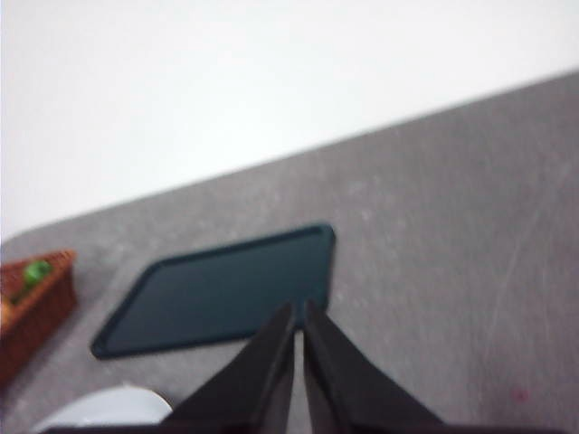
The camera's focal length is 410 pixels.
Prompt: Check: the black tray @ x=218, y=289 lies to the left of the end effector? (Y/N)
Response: Y

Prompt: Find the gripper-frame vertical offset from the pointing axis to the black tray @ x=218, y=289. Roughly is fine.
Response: 7 in down

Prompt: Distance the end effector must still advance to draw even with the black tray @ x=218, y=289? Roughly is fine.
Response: roughly 11 in

